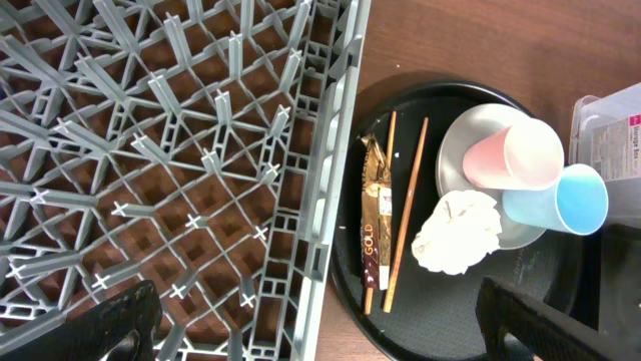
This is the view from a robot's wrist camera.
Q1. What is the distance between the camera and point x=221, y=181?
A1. 337 mm

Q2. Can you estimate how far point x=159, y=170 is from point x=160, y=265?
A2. 95 mm

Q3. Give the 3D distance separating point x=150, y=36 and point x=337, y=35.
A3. 206 mm

